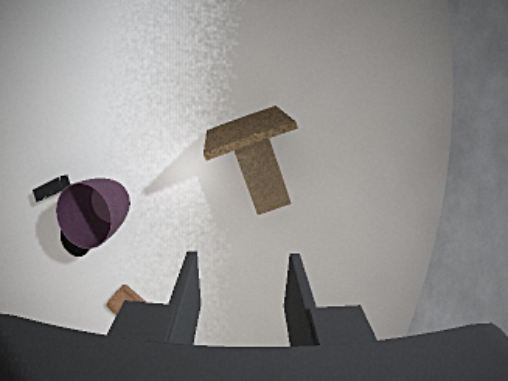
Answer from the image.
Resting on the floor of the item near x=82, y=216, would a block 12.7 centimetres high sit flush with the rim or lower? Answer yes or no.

No.

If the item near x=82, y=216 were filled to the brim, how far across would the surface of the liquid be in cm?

8.1 centimetres.

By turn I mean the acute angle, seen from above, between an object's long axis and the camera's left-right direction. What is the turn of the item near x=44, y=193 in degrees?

15 deg.

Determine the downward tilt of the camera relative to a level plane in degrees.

79 deg.

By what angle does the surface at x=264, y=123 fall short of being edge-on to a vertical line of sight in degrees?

17 deg.

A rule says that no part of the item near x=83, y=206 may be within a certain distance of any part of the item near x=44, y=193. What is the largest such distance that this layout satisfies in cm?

3.4 centimetres.

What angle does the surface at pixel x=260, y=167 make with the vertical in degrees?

90 deg.

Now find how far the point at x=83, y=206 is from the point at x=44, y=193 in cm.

7.4 centimetres.

